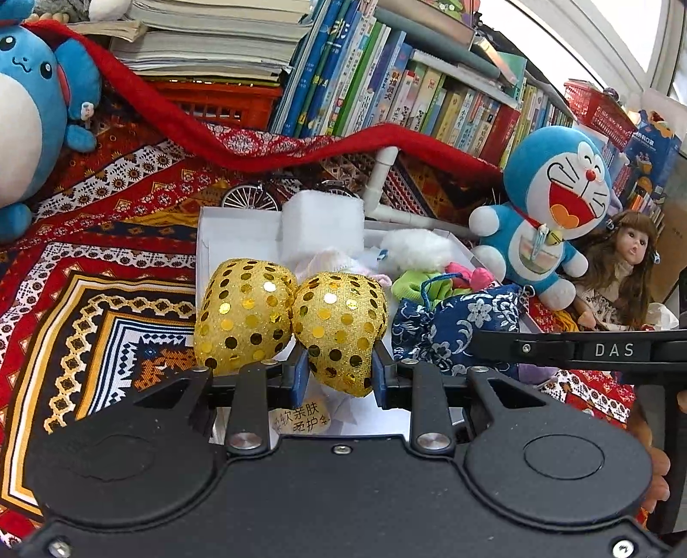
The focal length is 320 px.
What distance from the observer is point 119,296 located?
192 millimetres

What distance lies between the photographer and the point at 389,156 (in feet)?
1.23

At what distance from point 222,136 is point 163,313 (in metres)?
0.20

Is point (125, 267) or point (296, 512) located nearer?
point (296, 512)

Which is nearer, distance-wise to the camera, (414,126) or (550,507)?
(550,507)

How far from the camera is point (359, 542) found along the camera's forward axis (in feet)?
0.12

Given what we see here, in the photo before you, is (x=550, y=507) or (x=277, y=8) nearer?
(x=550, y=507)

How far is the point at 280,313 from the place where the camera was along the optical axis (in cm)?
14.5

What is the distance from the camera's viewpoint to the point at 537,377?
0.21 metres

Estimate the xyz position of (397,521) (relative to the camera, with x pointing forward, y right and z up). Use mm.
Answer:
(39, 9, -40)

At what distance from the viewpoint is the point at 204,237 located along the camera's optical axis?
0.26 meters

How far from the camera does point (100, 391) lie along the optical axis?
0.14 m

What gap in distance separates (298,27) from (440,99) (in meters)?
0.25

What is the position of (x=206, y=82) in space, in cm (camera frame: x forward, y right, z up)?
(26.2, -13.6, 19.1)

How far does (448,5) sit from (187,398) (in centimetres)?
57.2

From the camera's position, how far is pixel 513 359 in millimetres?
173

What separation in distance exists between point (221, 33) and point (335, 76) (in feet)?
0.47

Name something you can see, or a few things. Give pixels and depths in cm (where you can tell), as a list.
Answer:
- red scarf (261, 163): 32.2 cm
- gold sequin soft toy (335, 326): 13.6 cm
- Doraemon plush (554, 202): 32.4 cm
- white box (232, 241): 27.9 cm
- doll (623, 262)
